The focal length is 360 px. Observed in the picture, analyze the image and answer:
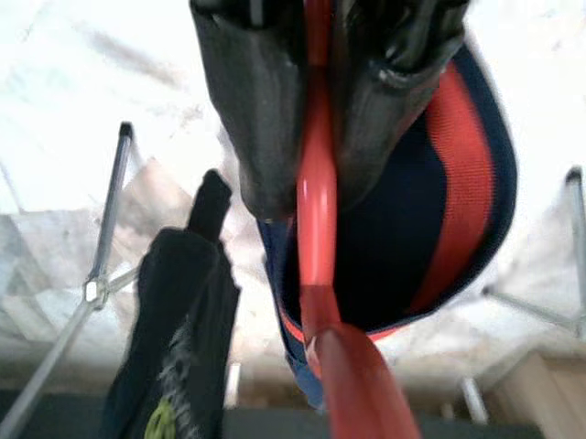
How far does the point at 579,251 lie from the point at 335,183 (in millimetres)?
1050

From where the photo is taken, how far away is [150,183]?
3.121 ft

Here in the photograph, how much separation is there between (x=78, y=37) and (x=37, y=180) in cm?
42.4

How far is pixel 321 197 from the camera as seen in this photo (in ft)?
0.227

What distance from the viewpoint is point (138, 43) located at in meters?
0.735

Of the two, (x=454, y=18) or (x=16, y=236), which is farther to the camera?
(x=16, y=236)

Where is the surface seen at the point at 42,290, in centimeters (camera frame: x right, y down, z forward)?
(-88.3, 22.8, 126.7)

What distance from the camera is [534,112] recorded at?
80.6 cm

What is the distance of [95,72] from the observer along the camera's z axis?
0.776m

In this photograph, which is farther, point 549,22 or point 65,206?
point 65,206

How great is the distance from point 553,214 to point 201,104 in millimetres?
962

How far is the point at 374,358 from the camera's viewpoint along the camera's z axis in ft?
0.198

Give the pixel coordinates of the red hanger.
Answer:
[317,229]

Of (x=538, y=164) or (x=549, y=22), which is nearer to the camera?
(x=549, y=22)

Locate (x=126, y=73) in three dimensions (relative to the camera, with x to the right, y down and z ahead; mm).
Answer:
(-357, -328, 774)

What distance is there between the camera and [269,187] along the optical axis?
73 millimetres

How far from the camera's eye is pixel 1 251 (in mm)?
1143

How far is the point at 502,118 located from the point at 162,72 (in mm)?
806
